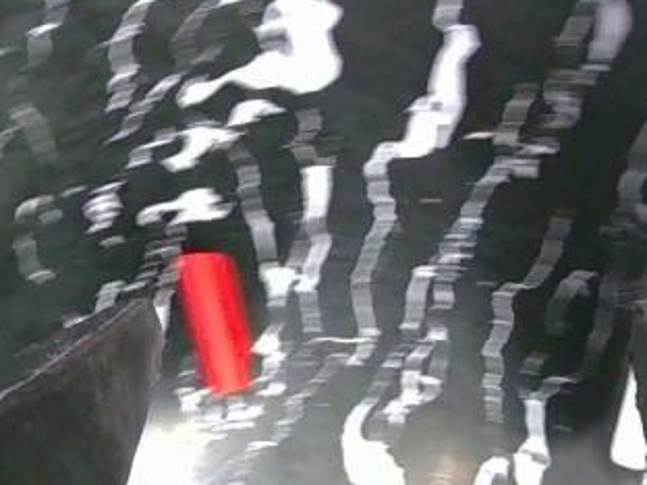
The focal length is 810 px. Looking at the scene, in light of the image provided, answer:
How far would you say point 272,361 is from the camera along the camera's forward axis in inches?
10.04

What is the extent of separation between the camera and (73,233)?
23.5cm

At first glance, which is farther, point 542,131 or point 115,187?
point 542,131

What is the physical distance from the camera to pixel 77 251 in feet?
0.771

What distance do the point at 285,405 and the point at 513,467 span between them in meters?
0.090

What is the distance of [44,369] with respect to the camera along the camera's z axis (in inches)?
4.39

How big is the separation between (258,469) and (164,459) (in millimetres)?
29

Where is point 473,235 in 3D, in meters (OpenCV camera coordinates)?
(0.053, -0.003, 0.282)

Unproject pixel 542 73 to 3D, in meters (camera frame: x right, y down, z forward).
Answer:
(0.082, -0.063, 0.295)

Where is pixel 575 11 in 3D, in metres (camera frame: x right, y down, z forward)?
(0.097, -0.089, 0.301)

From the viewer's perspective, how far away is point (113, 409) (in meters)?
0.135

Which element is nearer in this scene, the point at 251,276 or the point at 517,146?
the point at 251,276

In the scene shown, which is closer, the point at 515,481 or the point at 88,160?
the point at 88,160

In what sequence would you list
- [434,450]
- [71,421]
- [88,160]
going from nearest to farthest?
[71,421], [88,160], [434,450]

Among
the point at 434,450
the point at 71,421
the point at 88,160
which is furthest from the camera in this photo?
the point at 434,450

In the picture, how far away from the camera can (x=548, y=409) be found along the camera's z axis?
0.292m

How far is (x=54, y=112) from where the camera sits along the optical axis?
0.234 metres

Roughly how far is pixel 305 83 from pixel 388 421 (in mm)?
114

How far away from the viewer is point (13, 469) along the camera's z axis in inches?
3.99

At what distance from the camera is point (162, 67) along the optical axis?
244mm

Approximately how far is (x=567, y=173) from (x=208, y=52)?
0.139m

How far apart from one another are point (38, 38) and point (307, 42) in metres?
0.081

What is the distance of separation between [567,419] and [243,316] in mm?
130
